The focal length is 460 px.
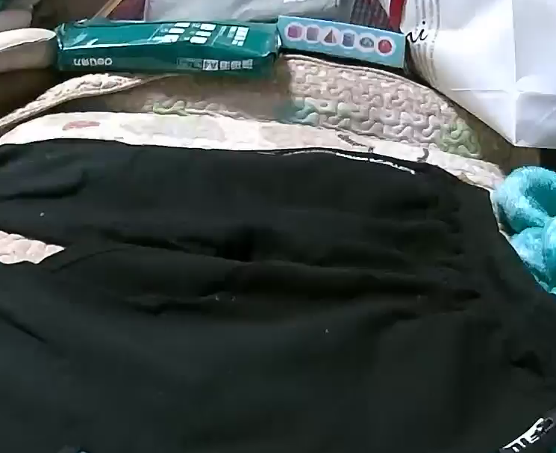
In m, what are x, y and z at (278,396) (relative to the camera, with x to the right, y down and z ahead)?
(0.000, 0.084, 0.217)

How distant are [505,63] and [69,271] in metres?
0.569

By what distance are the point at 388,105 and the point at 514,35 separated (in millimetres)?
218

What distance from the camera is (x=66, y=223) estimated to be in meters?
0.311

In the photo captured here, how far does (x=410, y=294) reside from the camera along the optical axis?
1.037 ft

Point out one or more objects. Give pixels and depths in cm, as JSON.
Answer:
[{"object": "pants", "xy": [183, 346], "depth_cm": 23.6}]

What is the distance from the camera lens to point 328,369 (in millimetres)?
238

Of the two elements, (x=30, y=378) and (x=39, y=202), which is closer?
(x=30, y=378)

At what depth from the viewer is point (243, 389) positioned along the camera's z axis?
8.53 inches

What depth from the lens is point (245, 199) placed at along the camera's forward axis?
1.251 feet

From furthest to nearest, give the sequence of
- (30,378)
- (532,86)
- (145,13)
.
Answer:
(145,13)
(532,86)
(30,378)

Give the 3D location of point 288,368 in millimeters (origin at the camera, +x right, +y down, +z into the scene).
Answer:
(5, 74, 234)

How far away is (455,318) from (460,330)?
0.011m

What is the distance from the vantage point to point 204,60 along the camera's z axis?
23.77 inches

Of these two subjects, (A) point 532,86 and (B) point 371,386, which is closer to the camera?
(B) point 371,386

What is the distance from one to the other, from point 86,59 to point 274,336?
540mm

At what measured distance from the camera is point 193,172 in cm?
39.8

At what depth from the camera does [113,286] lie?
0.266 metres
